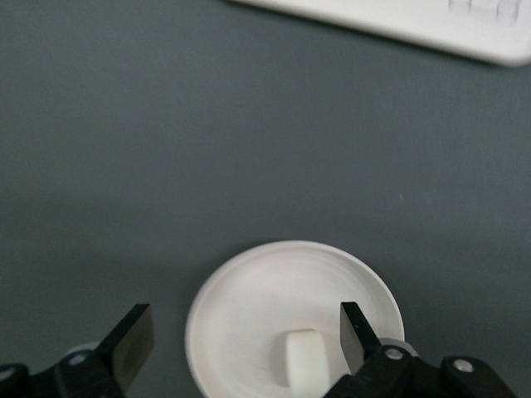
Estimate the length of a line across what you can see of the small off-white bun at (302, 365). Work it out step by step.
True span: about 3.7 cm
Opposite edges: (286, 367), (327, 362)
Span in the image = sqrt((327 - 286)^2 + (367 - 362)^2) = 41 px
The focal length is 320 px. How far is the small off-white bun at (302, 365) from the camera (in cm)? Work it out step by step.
Depth = focal length * true span / span in the image = 320 * 3.7 / 41 = 28.9 cm
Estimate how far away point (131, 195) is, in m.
0.301
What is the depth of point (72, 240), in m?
0.310
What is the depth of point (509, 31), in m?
0.270
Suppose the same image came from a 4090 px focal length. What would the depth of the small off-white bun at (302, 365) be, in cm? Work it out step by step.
Depth = focal length * true span / span in the image = 4090 * 3.7 / 41 = 369.1 cm
